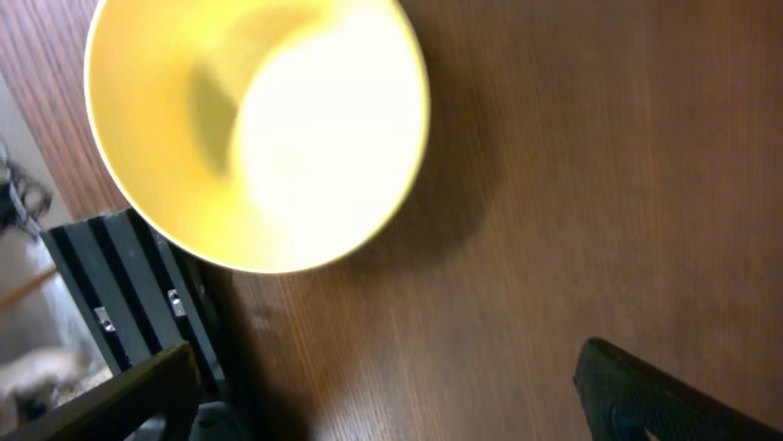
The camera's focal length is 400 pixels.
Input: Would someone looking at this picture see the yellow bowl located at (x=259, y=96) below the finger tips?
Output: no
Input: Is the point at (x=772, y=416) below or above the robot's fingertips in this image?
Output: below
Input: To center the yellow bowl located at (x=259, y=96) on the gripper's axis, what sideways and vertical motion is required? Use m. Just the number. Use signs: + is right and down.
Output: [-0.06, -0.04]
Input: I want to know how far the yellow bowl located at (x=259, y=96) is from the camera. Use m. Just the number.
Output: 0.18
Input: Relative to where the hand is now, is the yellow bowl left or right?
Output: left
